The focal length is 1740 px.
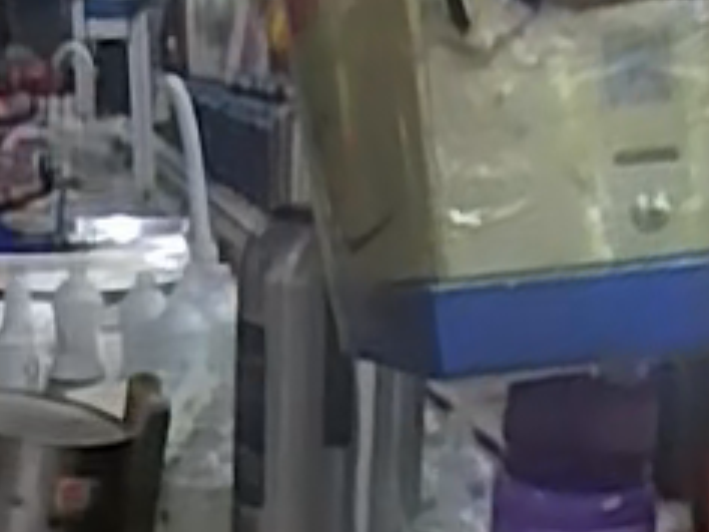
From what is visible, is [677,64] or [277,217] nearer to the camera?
[677,64]

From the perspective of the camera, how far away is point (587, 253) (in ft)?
1.741

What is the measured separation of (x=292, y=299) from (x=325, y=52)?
391 millimetres

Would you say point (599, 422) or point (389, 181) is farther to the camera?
point (599, 422)

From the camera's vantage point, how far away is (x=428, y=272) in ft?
1.711

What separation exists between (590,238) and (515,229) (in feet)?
0.075

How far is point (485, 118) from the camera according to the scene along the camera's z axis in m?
0.528

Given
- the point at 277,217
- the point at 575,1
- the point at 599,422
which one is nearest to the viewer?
the point at 575,1

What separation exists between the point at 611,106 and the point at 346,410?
0.421m

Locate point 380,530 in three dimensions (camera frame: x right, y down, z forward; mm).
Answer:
(14, 149, 982)

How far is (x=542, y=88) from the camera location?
0.531 meters

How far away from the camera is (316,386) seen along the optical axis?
3.080 ft

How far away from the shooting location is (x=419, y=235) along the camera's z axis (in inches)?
21.16

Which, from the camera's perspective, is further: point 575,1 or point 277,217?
point 277,217

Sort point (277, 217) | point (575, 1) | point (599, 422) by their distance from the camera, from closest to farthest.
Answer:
point (575, 1) → point (599, 422) → point (277, 217)

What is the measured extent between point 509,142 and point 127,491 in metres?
0.565

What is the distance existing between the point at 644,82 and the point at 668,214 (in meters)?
0.041

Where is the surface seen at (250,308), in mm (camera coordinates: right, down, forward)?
(-57, 23, 951)

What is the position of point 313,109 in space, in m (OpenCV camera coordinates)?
(-0.013, -0.050, 0.566)

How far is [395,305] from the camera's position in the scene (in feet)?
1.801

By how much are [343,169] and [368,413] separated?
382 mm

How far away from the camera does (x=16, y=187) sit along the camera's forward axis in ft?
8.798

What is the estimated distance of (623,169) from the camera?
1.755 feet
